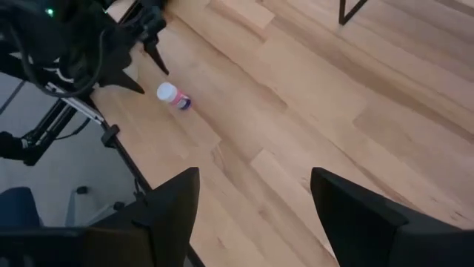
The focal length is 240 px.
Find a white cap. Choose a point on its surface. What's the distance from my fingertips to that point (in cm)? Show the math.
Where the fingertips would meet: at (258, 176), depth ≈ 10.9 cm
White cap: at (167, 92), depth ≈ 48.6 cm
Forward = object depth − fingertip depth = 48.6 − 10.9 = 37.7 cm
Right of the fingertips ≈ -14.9 cm
Down from the fingertips ≈ -10.7 cm
Distance = √(forward² + right² + down²) = √(37.7² + (-14.9)² + (-10.7)²) = 41.9 cm
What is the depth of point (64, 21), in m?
0.306
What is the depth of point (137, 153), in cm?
58.3
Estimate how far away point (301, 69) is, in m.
0.472
